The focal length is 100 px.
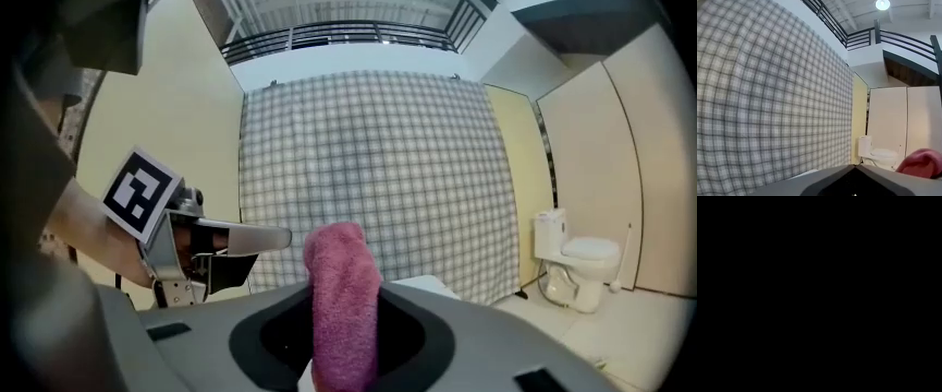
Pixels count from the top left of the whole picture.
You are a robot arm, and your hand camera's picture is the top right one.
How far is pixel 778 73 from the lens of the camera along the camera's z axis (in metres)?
0.680

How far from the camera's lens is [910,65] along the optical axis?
143.0cm

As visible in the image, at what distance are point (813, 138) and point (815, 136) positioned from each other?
0.036m

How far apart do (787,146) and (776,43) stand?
2.270ft

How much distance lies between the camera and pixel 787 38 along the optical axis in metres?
0.738

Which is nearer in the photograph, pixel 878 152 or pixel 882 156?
pixel 882 156

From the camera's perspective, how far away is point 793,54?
77.6 cm

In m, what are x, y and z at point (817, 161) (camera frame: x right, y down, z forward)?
(-0.049, 0.573, 0.826)

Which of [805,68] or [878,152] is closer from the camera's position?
[805,68]

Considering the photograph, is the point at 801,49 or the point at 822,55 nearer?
the point at 801,49

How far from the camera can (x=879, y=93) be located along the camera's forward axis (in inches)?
69.97

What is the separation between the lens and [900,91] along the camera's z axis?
150.6 cm

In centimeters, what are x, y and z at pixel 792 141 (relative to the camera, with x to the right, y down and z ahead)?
(-20.3, 29.8, 69.0)

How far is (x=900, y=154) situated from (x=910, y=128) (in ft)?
1.656

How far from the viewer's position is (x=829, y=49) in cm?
115.5

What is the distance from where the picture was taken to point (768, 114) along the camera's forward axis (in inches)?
23.61

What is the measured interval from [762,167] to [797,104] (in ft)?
1.546

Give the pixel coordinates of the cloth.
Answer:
(925, 163)
